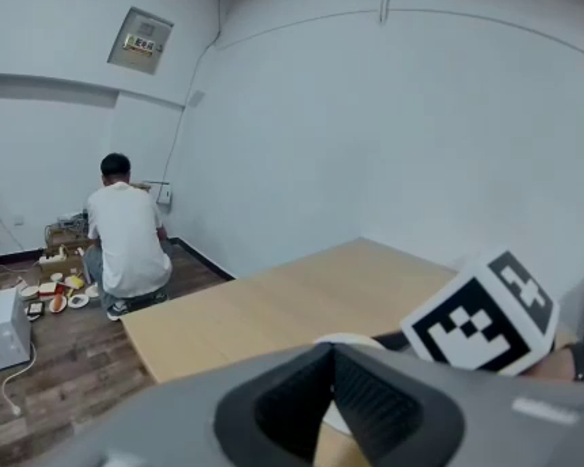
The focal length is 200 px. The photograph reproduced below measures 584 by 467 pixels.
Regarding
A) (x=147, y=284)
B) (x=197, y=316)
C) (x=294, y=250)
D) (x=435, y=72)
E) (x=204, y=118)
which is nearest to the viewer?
(x=197, y=316)

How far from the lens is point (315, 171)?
1.109 metres

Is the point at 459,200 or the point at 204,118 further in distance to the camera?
the point at 204,118

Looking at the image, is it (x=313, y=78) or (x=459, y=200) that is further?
(x=313, y=78)

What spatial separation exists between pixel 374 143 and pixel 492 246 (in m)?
0.731

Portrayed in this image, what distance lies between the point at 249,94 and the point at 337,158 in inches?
34.88

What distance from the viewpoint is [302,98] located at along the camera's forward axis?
110.7cm

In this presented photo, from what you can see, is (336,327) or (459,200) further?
(459,200)

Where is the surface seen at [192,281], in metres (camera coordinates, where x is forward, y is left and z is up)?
(1.589, 0.816, -0.382)

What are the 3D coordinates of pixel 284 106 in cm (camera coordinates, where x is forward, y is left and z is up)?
(118.4, 6.3, 79.3)

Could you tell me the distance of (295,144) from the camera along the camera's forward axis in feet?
3.823

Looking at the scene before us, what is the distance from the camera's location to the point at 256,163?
135.1 cm

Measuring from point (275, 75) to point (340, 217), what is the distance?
1.062 metres

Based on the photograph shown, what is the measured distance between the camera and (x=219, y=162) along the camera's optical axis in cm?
156.7

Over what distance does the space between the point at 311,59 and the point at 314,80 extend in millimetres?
169

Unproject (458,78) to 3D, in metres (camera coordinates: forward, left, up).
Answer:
(0.631, -0.731, 0.739)

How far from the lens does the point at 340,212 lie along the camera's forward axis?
1054mm

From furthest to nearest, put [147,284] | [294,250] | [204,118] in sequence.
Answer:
[204,118], [294,250], [147,284]

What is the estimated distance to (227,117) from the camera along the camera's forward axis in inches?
58.51

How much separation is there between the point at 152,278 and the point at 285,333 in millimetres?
999

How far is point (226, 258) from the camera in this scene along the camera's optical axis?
164.9cm

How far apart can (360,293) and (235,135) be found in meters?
1.451

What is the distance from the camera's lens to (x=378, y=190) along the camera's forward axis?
0.925 metres
